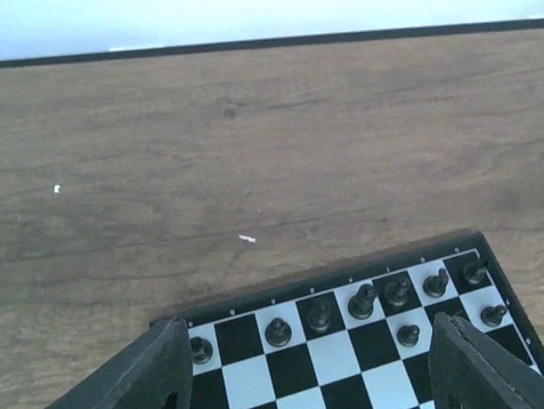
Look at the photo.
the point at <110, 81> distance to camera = 48.8 cm
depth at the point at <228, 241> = 39.3 cm
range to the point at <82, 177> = 42.9 cm
